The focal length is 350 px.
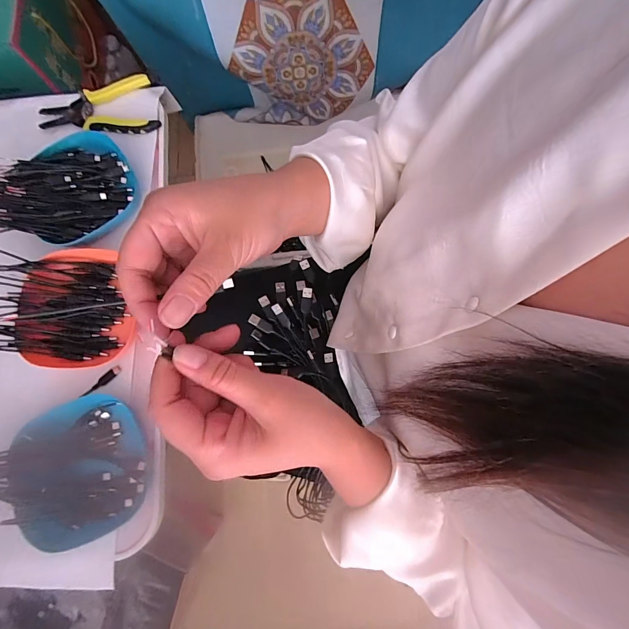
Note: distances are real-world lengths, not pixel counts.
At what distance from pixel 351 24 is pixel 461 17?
20.9cm

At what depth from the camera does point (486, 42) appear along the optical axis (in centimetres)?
20.3

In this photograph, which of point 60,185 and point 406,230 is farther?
point 60,185

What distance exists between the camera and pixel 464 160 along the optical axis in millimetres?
225

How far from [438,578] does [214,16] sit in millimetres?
862

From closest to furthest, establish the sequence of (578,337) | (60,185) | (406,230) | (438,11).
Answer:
(578,337), (406,230), (60,185), (438,11)

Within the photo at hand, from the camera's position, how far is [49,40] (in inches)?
25.98

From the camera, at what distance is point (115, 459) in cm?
37.7

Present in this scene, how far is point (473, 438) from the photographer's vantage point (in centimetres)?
20.0

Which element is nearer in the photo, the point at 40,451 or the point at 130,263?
the point at 130,263

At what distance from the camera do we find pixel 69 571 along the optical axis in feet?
1.203

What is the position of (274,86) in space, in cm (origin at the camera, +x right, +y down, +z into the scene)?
(-8.8, -49.8, 75.9)

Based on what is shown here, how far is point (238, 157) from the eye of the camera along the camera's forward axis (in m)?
0.994

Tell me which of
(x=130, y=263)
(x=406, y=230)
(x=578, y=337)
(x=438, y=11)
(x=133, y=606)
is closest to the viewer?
(x=578, y=337)

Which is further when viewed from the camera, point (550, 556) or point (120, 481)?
point (120, 481)

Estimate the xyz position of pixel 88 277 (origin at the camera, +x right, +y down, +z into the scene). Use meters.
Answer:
(-0.273, -0.045, 0.419)

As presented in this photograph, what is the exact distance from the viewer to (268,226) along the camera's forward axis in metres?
0.222

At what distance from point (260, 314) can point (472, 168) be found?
0.303m

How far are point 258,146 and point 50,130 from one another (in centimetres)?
57.1

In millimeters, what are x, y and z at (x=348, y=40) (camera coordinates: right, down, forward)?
(67, -541, 683)

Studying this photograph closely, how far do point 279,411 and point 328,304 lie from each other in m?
0.282

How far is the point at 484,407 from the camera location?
0.198 meters

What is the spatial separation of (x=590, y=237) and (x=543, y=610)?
0.191 m
